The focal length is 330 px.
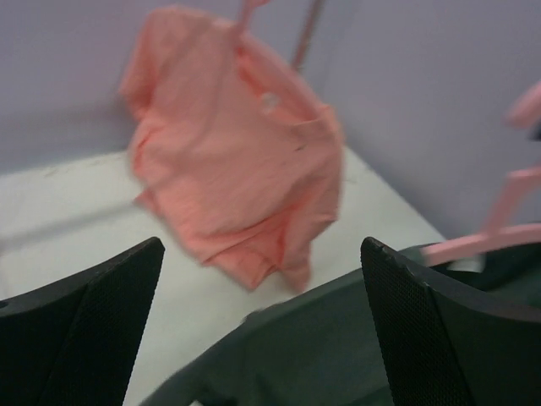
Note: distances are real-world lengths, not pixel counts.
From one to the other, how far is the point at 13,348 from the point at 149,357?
423 mm

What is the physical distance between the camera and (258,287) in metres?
0.549

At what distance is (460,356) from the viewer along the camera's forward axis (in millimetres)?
73

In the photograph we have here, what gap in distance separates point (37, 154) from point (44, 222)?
6.16 inches

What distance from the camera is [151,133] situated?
0.584 metres

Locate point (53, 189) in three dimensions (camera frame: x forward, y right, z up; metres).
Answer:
(0.557, -0.380, 0.027)

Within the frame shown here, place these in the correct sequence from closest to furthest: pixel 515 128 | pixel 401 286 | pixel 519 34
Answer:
pixel 401 286, pixel 519 34, pixel 515 128

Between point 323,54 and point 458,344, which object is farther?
point 323,54

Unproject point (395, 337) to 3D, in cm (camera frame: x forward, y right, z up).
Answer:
(10.8, 3.9, -4.3)

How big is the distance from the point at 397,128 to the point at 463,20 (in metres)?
0.252

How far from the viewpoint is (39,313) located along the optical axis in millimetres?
70

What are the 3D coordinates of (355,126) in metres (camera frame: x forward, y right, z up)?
(0.896, 0.216, 0.215)

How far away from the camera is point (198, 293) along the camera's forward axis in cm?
51.2

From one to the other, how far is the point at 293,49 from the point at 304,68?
9.5 cm

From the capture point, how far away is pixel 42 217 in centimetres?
51.9

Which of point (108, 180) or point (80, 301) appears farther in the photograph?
point (108, 180)

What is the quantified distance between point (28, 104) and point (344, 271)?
616 millimetres

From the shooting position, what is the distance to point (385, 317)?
11.6 centimetres

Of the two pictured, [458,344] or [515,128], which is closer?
[458,344]

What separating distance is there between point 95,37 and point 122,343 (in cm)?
58.5

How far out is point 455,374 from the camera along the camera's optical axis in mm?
75

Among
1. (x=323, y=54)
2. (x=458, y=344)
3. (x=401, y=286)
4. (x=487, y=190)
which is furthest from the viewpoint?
(x=323, y=54)

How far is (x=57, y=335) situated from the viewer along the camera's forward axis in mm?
76
